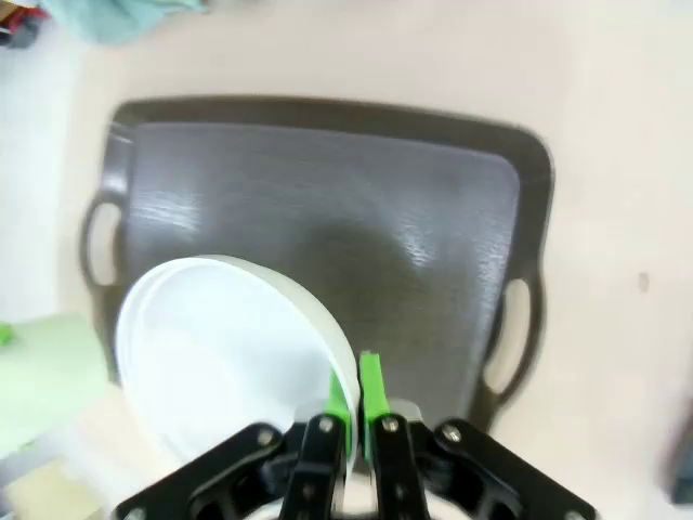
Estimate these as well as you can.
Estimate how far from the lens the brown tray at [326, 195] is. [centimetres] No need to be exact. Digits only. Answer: 30
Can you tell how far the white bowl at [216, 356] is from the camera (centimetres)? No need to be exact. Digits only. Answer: 17
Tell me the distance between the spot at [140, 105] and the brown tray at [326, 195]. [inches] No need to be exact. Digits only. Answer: 8
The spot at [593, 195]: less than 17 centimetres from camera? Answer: no
